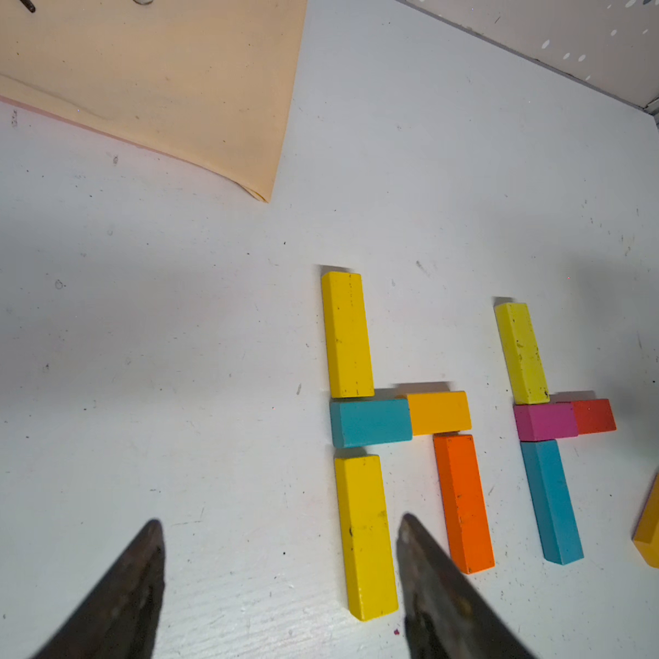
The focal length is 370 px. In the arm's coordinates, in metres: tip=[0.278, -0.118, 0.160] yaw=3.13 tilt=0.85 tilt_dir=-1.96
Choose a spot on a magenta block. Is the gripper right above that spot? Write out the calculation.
Magenta block: at (545, 422)
Going straight down, the gripper lands at: (185, 483)
Offset right in the image: about 0.311 m
Offset up in the image: about 0.039 m
Image right, in the arm's axes = (cos(yaw), sin(yaw)) = (cos(3.13), sin(3.13)) = (-1.000, 0.012)
Image up, in the arm's axes = (-sin(yaw), cos(yaw)) = (-0.012, -1.000)
Move = offset right * image right + offset up * image up = 0.311 * (-1.000, 0.012) + 0.039 * (-0.012, -1.000) = (-0.311, -0.035) m
Goal = tip + move = (0.278, -0.118) + (-0.311, -0.035) = (-0.033, -0.153) m
Distance to move = sqrt((-0.311)^2 + (-0.035)^2) = 0.313 m
Lined up (within 0.02 m)? 0.313 >= 0.02, so no
